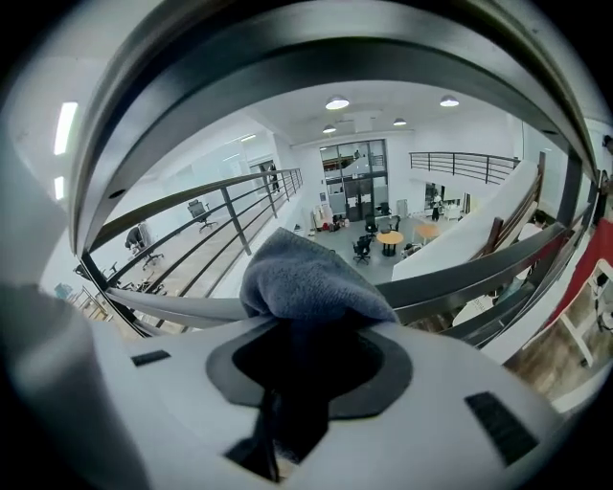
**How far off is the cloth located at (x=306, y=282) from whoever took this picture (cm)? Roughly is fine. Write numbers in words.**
Nine centimetres

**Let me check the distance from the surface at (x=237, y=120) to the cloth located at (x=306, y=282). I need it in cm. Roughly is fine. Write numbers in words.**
Six hundred seven centimetres

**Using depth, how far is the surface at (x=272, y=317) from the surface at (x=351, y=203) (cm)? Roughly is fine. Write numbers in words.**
Eight hundred ninety-seven centimetres

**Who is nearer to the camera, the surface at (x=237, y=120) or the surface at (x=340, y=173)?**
The surface at (x=237, y=120)

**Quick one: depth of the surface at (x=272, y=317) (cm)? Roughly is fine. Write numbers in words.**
Ten centimetres

